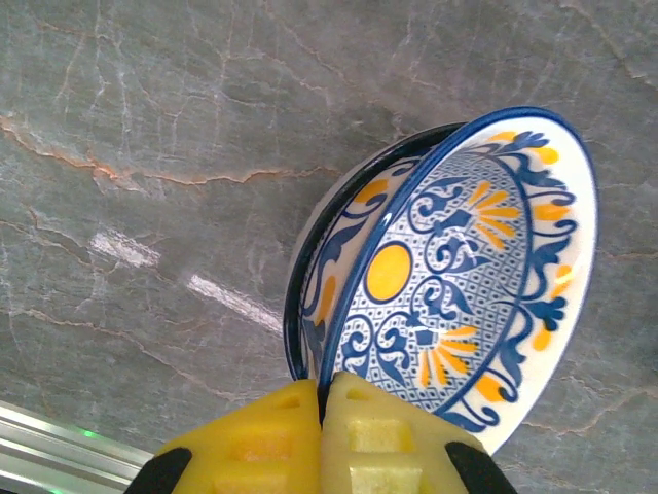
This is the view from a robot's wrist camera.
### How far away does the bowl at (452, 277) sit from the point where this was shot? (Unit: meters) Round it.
0.16

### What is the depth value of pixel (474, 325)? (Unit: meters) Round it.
0.16

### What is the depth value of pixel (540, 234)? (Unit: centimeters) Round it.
15

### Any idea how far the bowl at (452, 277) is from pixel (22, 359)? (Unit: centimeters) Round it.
19

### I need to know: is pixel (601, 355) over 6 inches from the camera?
yes

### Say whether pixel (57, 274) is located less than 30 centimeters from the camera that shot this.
yes

